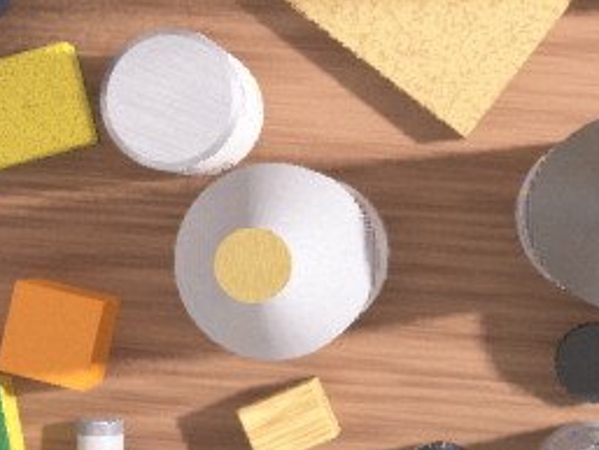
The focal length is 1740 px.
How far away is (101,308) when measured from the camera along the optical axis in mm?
965

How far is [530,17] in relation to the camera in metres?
0.970

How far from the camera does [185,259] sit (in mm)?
764

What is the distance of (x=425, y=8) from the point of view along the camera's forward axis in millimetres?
975

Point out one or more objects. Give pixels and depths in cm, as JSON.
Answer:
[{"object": "bottle", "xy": [278, 259], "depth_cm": 69.5}, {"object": "sponge", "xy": [8, 113], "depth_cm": 99.4}]

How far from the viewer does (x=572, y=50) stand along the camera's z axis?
0.992 meters
